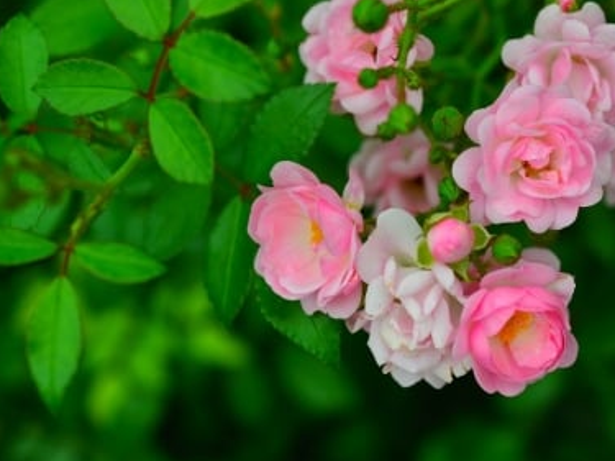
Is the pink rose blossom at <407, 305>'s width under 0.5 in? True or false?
False.
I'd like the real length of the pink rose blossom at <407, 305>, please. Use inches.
1.5 in.
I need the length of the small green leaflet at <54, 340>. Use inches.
1.2 in.
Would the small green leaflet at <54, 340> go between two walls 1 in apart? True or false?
True.
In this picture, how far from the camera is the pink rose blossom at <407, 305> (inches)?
15.1 in.
